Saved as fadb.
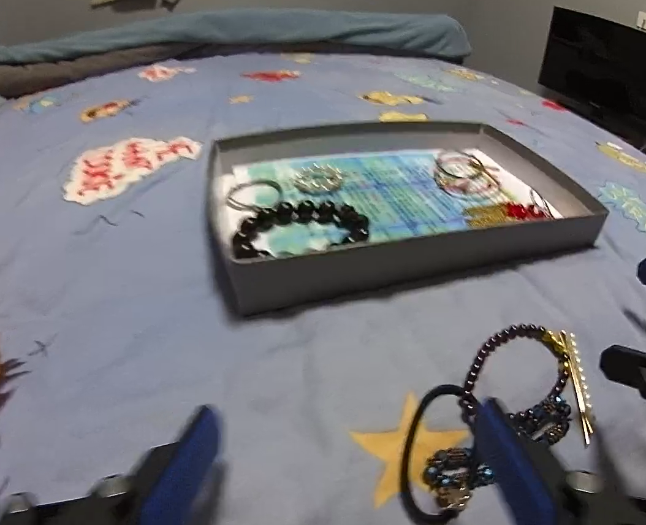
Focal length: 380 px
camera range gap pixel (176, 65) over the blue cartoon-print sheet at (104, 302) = 66 centimetres
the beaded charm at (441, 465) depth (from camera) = 13 centimetres
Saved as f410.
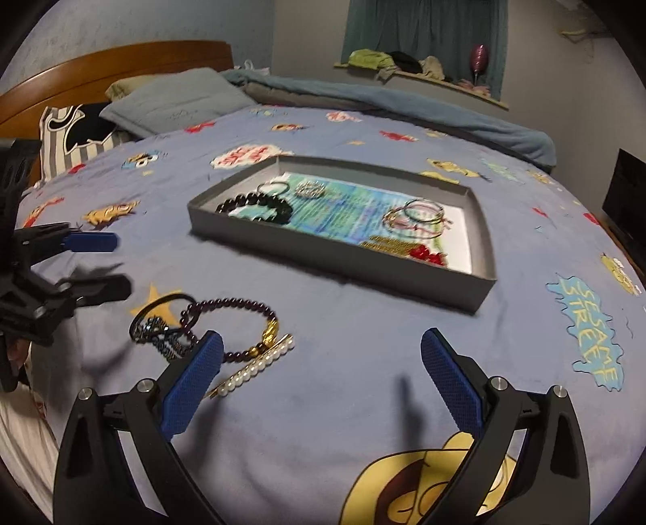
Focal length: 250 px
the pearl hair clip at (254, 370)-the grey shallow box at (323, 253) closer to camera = the pearl hair clip
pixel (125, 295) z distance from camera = 12 centimetres
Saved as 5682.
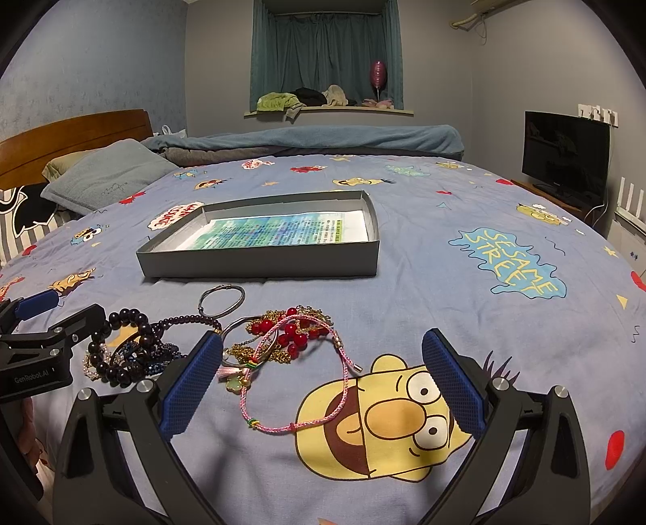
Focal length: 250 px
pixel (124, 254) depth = 34 centimetres
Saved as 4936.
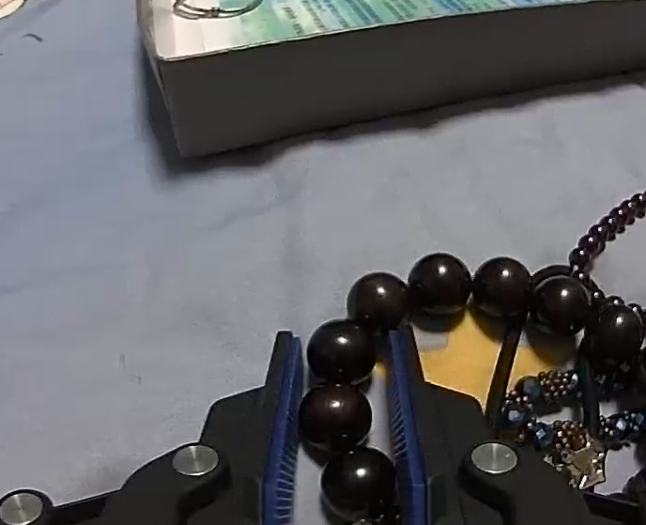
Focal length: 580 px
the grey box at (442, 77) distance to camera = 18 centimetres
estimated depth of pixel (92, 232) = 16 centimetres
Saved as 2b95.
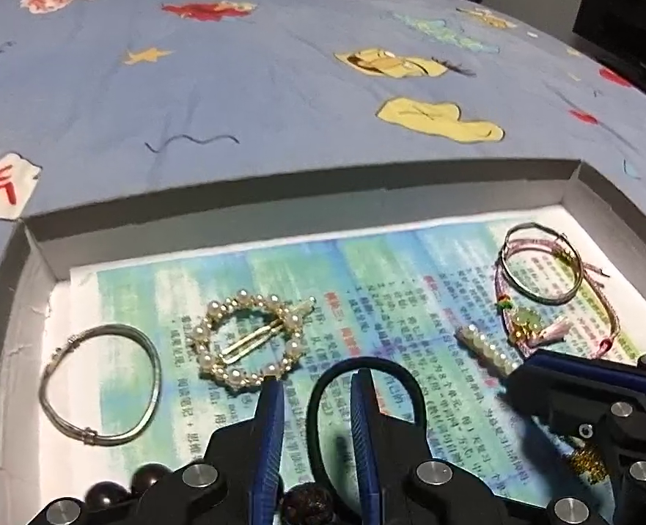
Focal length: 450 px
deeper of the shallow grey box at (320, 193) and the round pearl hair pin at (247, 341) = the shallow grey box
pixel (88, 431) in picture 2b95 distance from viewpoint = 12 centimetres
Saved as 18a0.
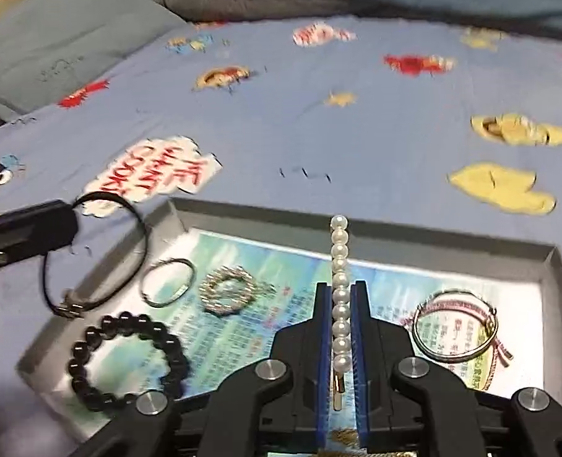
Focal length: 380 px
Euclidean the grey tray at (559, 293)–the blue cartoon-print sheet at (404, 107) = 34 centimetres
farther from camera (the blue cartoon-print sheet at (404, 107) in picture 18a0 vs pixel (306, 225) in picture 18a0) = the blue cartoon-print sheet at (404, 107) in picture 18a0
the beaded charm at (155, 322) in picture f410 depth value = 16 centimetres
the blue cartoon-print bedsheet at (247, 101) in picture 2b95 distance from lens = 31 centimetres
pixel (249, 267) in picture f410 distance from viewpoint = 20 centimetres
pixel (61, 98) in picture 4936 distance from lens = 21 centimetres
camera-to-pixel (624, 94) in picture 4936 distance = 19 centimetres
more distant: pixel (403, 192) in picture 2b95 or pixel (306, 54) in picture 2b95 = pixel (306, 54) in picture 2b95
